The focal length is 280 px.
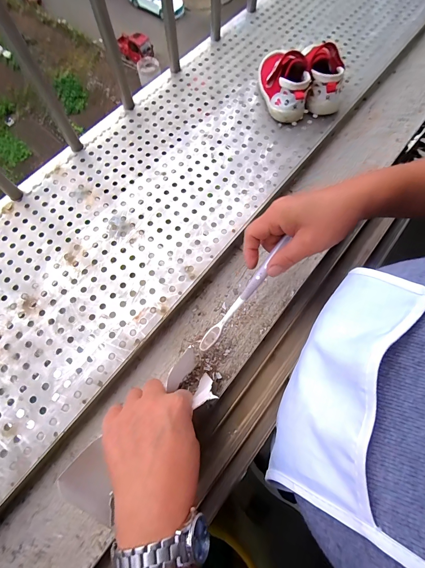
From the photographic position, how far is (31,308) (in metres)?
0.349

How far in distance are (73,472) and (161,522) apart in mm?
106

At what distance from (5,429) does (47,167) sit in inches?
14.20

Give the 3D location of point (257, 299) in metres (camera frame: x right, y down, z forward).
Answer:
(0.060, 0.021, 0.372)

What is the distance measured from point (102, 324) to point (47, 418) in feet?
0.374

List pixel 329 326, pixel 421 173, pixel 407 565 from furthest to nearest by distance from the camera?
pixel 421 173
pixel 329 326
pixel 407 565

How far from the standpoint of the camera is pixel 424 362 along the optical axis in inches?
7.17

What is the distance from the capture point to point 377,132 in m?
0.477

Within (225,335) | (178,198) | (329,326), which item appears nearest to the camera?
(329,326)

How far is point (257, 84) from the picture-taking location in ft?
1.557

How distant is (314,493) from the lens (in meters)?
0.196

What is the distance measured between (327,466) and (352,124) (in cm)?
53.3

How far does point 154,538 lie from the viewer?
183 mm

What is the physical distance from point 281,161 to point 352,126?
18.0 cm

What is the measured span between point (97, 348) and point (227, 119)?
0.400 metres

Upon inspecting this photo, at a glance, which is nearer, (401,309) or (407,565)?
(407,565)

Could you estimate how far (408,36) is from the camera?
0.571m

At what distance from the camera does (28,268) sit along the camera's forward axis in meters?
0.367

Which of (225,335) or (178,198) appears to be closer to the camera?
(225,335)

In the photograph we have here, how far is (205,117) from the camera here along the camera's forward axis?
455 millimetres

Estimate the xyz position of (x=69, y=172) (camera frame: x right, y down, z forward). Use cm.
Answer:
(-21.6, -16.9, 42.1)

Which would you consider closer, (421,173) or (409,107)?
(421,173)

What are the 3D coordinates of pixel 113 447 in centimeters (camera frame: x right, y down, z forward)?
(-8.2, 13.6, 23.1)
